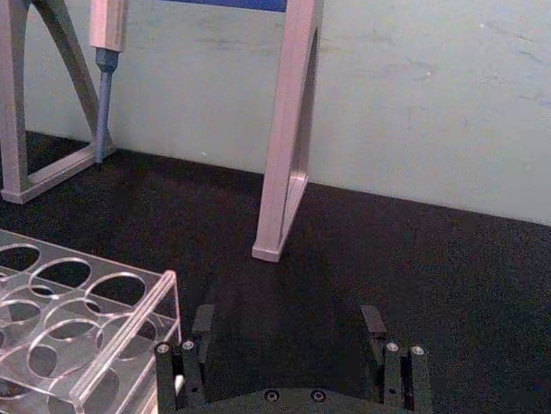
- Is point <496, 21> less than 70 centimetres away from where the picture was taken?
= Yep.
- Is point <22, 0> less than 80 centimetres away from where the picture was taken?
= Yep.
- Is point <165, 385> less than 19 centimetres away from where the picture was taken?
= Yep.
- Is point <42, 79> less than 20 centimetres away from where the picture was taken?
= Nope.
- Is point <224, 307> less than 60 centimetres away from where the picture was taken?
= Yep.
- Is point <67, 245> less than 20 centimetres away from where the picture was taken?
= Nope.
